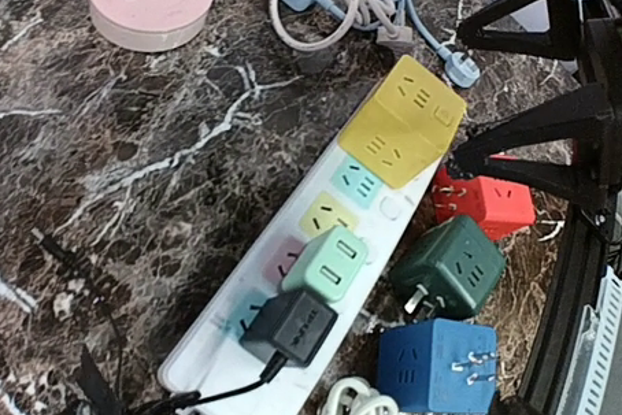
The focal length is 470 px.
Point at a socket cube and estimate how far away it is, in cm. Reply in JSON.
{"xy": [439, 363], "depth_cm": 26.2}
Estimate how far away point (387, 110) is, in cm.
28.6
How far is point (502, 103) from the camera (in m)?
0.49
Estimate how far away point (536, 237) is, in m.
0.42
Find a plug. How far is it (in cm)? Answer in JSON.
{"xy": [399, 41], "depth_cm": 41.3}
